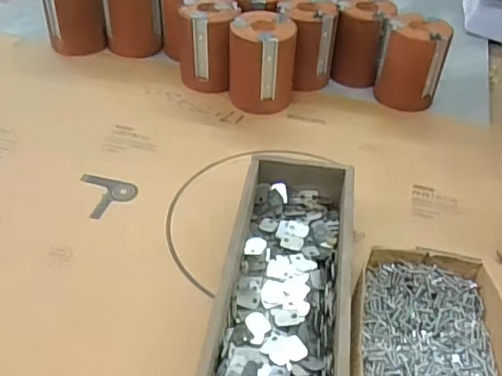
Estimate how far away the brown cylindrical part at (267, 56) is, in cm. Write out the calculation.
Endpoints: (263, 11), (262, 114)
Real size ≈ 12.8 cm
Size in pixels = √((263 - 262)² + (114 - 11)²) = 103 px
Focal length ≈ 540 px
Depth = focal length × real size / size in pixels = 540 × 12.8 / 103 = 67.1 cm
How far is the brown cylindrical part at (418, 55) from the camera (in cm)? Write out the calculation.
Endpoints: (421, 15), (398, 109)
Real size ≈ 12.4 cm
Size in pixels = √((421 - 398)² + (109 - 15)²) = 97 px
Depth = focal length × real size / size in pixels = 540 × 12.4 / 97 = 69.0 cm
